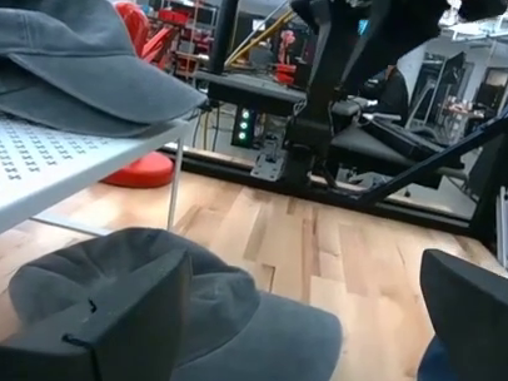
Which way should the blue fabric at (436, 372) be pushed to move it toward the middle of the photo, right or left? left
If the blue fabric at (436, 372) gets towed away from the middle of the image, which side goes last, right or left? left
